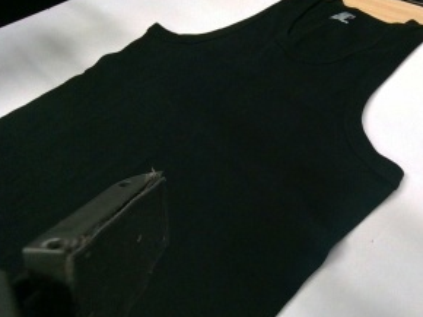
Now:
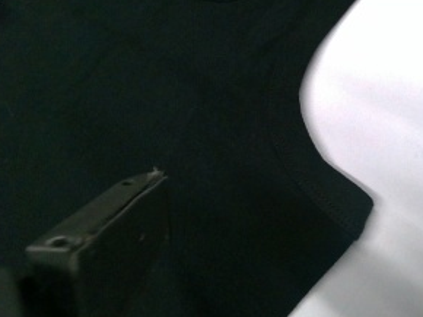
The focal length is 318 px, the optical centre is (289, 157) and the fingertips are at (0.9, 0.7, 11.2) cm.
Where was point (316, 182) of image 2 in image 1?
[374, 161]
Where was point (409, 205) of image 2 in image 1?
[420, 177]
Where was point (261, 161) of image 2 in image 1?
[342, 149]
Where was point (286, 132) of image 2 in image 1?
[355, 136]
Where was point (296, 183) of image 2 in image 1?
[363, 161]
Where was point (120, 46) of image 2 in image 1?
[242, 78]
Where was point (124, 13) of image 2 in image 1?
[242, 60]
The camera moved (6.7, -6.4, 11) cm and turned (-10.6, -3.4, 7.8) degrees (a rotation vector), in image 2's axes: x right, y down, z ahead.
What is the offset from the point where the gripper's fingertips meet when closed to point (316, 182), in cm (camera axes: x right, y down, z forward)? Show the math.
In image 1: (374, 161)
Lens distortion: small
Without the rotation = (374, 161) rotated by (10.6, 3.4, -7.8) degrees = (392, 88)
Shift in y = 88 - 182 = -94 px
Pixels from centre = 88 - 157 = -69 px
Depth = (focal length * move down - pixels from centre * move ahead) / shift = (318 * (-6.4) - (-69) * 11) / (-94) = (-2035.2 - (-759)) / (-94) = -1276.2 / (-94) = 13.6 cm
Right of the camera = (x - centre x) * depth / focal length = (316 - 289) * 13.6 / 318 = 1.2 cm
Down from the camera = (y - centre y) * depth / focal length = (182 - 157) * 13.6 / 318 = 1.1 cm
From the fingertips = (right, down, depth) - fingertips = (1.2, 1.1, 13.6) - (0.9, 0.7, 11.2) = (0.3, 0.4, 2.4) cm
Between the fingers? no
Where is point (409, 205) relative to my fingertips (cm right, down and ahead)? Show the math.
In image 1: (420, 177)
Lens distortion: small
Without the rotation = (420, 177) rotated by (10.6, 3.4, -7.8) degrees = (442, 98)
Shift in y = 98 - 205 = -107 px
Pixels from centre = 98 - 157 = -59 px
Depth = (focal length * move down - pixels from centre * move ahead) / shift = (318 * (-6.4) - (-59) * 11) / (-107) = (-2035.2 - (-649)) / (-107) = -1386.2 / (-107) = 13.0 cm
Right of the camera = (x - centre x) * depth / focal length = (409 - 289) * 13.0 / 318 = 4.9 cm
Down from the camera = (y - centre y) * depth / focal length = (205 - 157) * 13.0 / 318 = 2.0 cm
From the fingertips = (right, down, depth) - fingertips = (4.9, 2.0, 13.0) - (0.9, 0.7, 11.2) = (4.0, 1.3, 1.8) cm
Between the fingers? maybe
